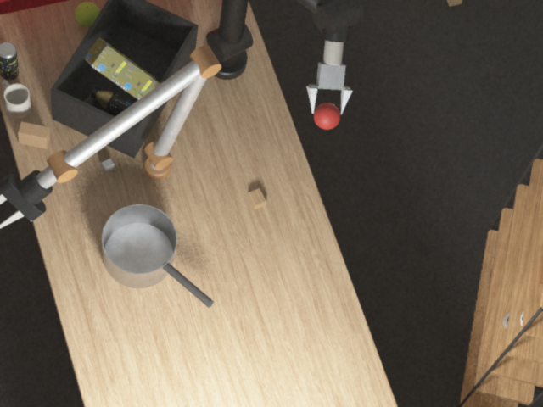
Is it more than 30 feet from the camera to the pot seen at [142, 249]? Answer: no
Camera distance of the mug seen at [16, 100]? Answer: 12.9 feet
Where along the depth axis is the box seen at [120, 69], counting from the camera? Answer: 12.3 feet
